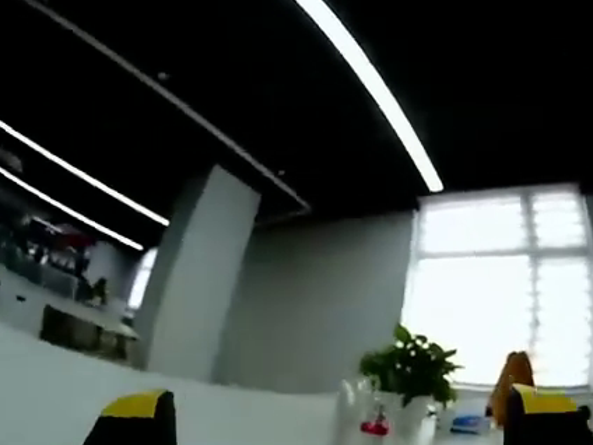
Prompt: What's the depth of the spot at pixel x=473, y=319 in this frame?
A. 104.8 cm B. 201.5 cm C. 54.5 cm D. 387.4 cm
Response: B

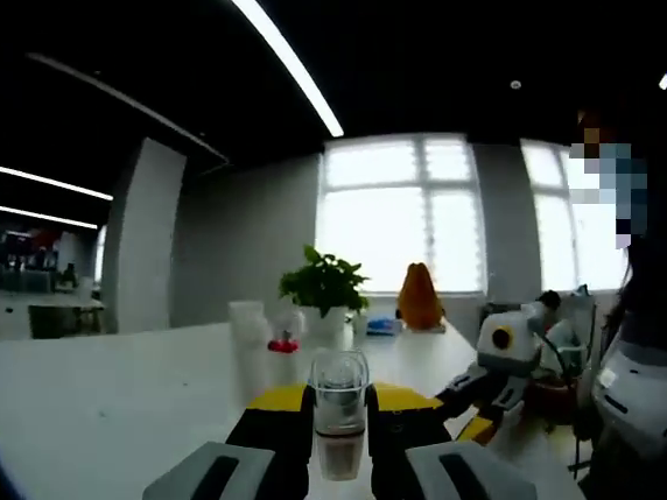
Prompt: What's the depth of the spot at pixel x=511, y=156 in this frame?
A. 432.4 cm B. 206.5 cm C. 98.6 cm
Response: B

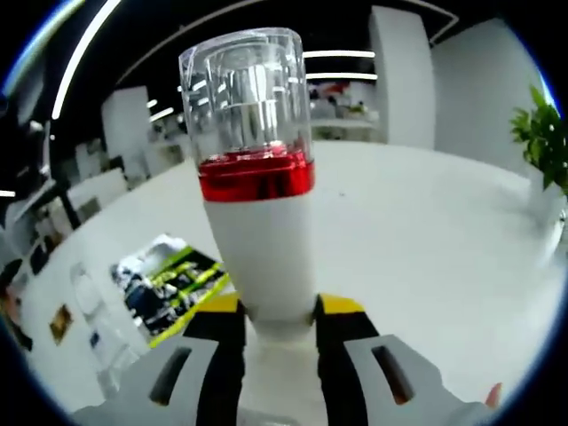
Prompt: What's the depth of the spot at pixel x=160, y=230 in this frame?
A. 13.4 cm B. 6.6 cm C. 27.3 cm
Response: C

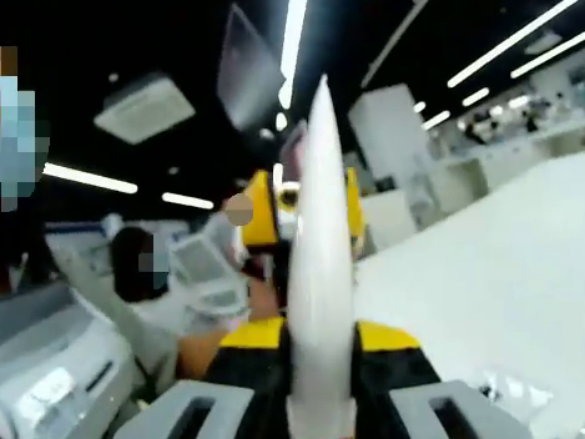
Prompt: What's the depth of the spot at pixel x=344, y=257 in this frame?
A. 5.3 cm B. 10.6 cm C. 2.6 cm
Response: B

